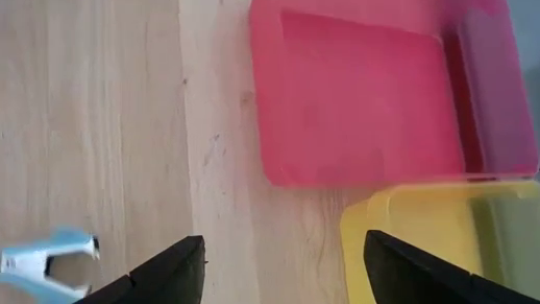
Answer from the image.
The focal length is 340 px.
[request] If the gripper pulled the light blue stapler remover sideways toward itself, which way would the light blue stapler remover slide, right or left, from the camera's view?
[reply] right
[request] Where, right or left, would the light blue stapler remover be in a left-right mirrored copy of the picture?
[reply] right
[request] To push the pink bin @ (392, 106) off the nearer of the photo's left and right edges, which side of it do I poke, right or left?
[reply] left
